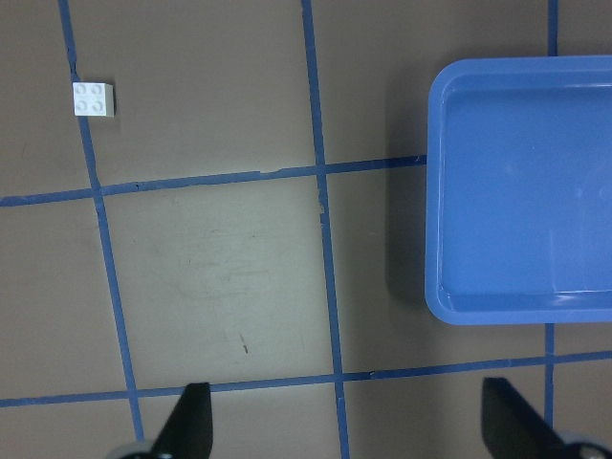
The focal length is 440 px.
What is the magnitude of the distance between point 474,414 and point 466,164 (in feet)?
0.948

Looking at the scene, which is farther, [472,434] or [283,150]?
[472,434]

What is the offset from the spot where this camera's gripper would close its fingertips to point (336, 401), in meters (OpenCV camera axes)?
(0.020, 0.140, 0.355)

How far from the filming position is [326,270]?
0.487 meters

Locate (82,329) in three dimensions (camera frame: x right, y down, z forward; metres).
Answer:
(-0.257, 0.112, 0.504)

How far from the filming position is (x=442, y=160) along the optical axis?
0.443 metres

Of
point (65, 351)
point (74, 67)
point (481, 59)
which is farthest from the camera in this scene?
point (65, 351)

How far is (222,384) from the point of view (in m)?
0.514

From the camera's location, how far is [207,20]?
441 mm

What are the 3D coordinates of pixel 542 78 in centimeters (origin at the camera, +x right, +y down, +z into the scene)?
(22.7, -14.8, 42.8)

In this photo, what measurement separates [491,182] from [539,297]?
0.138 meters

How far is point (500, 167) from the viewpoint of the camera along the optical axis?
46.1cm

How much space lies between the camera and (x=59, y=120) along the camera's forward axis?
461 mm

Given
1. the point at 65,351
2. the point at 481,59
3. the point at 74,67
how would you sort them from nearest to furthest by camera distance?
1. the point at 481,59
2. the point at 74,67
3. the point at 65,351

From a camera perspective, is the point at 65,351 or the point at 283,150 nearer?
the point at 283,150

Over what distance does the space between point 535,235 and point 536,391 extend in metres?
0.185

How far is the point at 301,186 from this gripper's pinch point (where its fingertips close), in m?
0.328

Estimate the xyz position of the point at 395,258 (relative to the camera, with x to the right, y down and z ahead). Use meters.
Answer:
(0.095, 0.030, 0.483)

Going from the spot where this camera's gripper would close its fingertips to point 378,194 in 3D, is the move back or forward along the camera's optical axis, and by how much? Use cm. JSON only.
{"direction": "forward", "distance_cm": 31.0}

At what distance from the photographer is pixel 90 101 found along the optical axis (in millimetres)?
439

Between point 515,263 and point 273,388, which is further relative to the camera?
point 273,388

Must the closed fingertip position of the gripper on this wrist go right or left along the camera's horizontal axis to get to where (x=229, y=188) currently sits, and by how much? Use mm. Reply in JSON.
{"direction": "left", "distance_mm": 96}

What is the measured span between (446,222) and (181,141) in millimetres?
292

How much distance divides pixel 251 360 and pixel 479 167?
32.6 cm

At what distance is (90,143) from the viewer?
1.527 ft

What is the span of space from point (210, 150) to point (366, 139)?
0.535ft

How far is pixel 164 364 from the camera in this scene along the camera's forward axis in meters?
0.510
